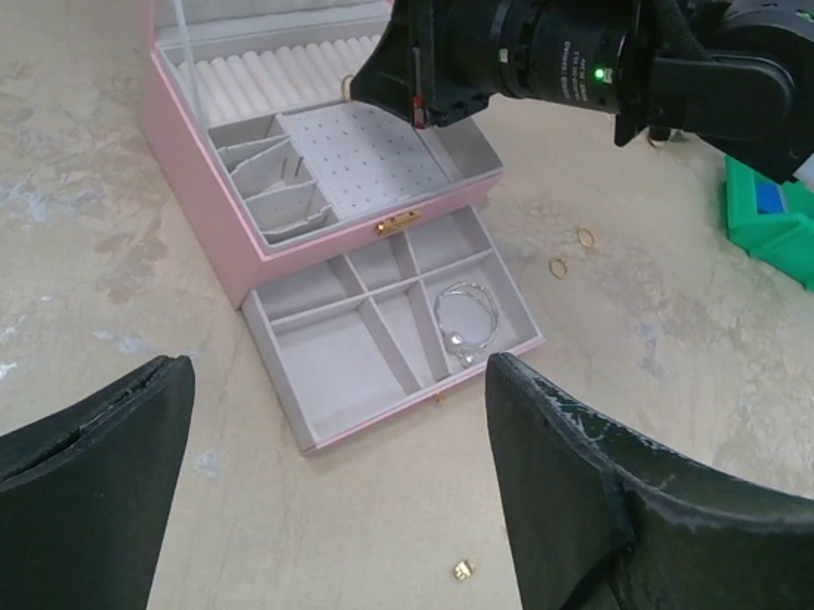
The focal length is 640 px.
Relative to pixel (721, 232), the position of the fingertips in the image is lower.
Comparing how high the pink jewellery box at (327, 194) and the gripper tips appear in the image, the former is higher.
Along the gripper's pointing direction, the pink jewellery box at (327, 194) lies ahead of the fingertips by 24.8 cm.
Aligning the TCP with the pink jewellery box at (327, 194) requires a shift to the left.
